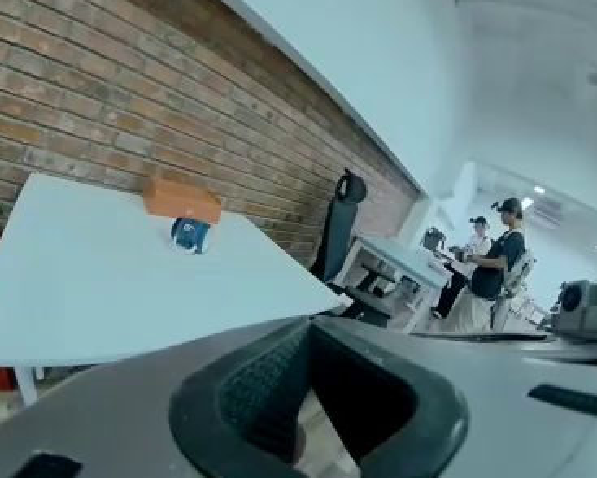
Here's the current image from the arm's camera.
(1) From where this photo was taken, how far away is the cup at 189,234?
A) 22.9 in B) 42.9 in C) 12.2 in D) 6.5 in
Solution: A
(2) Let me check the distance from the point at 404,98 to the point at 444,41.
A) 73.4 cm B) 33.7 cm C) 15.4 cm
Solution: A
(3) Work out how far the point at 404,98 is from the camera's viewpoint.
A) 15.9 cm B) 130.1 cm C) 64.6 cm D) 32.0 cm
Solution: B
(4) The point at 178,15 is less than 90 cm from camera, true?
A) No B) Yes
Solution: B
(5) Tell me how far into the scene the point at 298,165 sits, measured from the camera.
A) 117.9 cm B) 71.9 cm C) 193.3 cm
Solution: A
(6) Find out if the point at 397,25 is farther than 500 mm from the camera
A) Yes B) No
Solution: A
